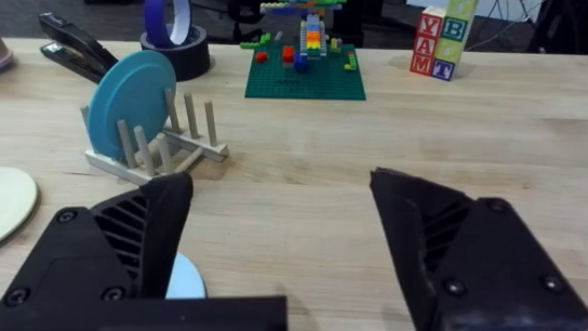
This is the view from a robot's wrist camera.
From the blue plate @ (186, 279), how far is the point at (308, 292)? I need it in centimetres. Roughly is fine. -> Between the blue plate @ (186, 279) and the point at (308, 292), the distance is 10 centimetres.
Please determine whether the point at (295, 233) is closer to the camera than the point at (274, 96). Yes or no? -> yes
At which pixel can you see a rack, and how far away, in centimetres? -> (162, 153), 39 centimetres
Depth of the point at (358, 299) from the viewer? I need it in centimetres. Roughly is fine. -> The image puts the point at (358, 299) at a depth of 31 centimetres.
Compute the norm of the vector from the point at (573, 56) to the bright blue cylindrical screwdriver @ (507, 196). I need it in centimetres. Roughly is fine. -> This photo doesn't show any bright blue cylindrical screwdriver.
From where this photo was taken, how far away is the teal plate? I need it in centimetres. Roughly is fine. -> The teal plate appears at a camera distance of 36 centimetres.
